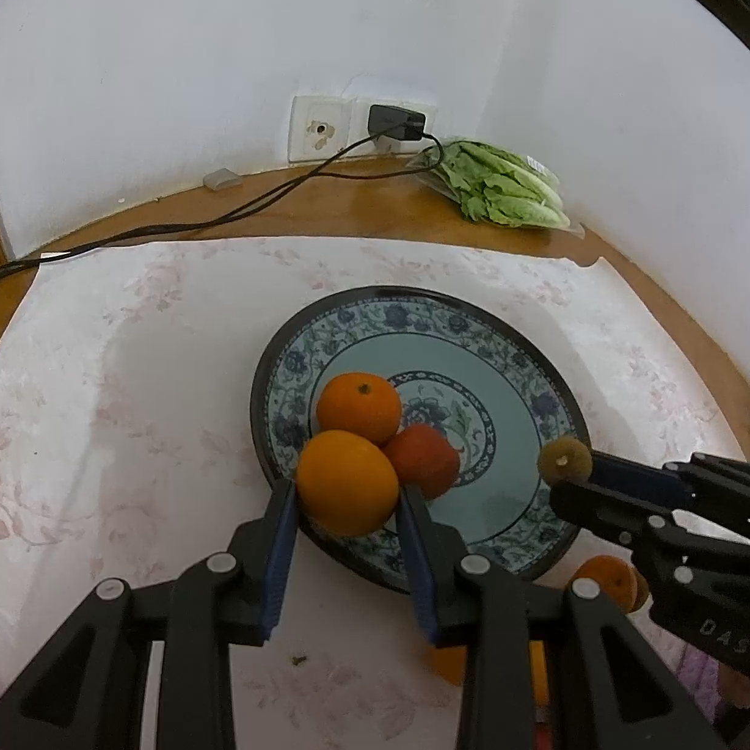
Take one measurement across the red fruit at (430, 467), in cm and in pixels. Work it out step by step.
Actual size ≈ 3.0 cm
Opposite edges: (397, 434), (450, 488)
Size in the image = √((450 - 397)² + (488 - 434)²) = 76 px
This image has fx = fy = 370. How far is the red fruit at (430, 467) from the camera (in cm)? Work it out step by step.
Distance from the camera = focal length × actual size / size in the image = 370 × 3.0 / 76 = 14.6 cm
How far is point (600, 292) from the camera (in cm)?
32.2
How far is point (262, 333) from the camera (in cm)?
20.9
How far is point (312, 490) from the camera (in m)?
0.110
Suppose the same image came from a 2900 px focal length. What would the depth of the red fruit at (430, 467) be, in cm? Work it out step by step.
Distance from the camera = focal length × actual size / size in the image = 2900 × 3.0 / 76 = 114.5 cm
